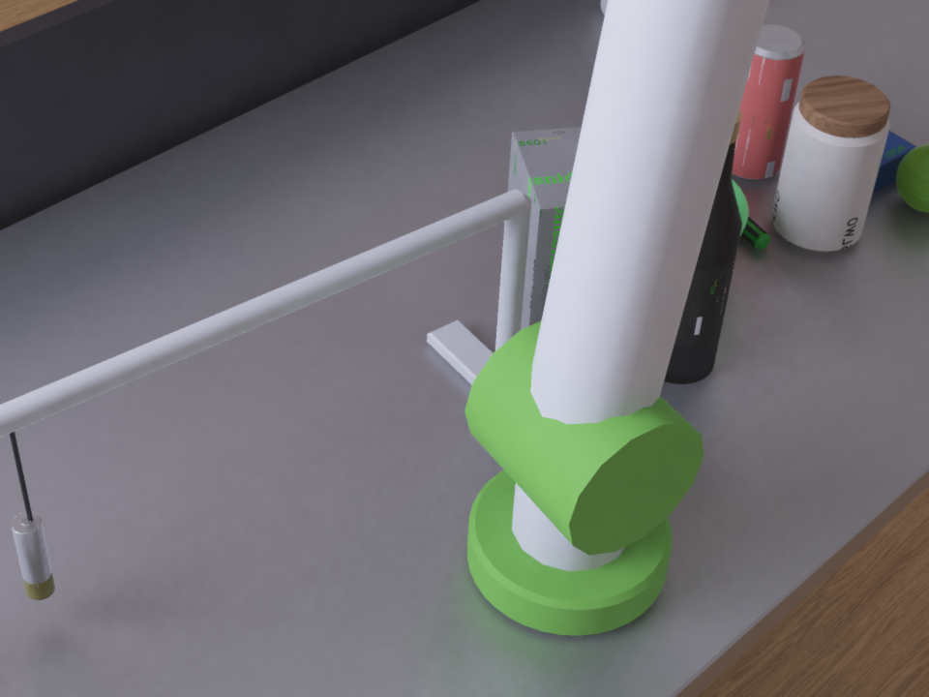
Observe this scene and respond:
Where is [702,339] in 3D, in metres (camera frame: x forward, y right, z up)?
(1.215, 0.180, 0.007)

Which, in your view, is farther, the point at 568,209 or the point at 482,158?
the point at 482,158

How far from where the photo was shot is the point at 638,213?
0.873 m

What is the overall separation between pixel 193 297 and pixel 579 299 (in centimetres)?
46.9

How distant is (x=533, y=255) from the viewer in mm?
1175

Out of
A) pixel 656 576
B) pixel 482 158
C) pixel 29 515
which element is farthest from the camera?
pixel 482 158

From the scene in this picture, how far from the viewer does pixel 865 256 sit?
137.1 centimetres

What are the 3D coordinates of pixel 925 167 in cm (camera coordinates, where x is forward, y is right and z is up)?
(138.4, 39.7, 15.6)

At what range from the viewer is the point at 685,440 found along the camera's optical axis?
99.0cm

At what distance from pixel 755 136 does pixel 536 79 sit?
9.67 inches

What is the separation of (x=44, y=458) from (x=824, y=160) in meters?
0.656

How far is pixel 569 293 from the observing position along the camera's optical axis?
926 millimetres

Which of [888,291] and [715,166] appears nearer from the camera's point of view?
[715,166]

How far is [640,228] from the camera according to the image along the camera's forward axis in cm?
87.9

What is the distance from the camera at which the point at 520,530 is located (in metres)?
1.064

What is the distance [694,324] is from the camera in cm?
120.3

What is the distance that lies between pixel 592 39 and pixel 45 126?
1.861 feet
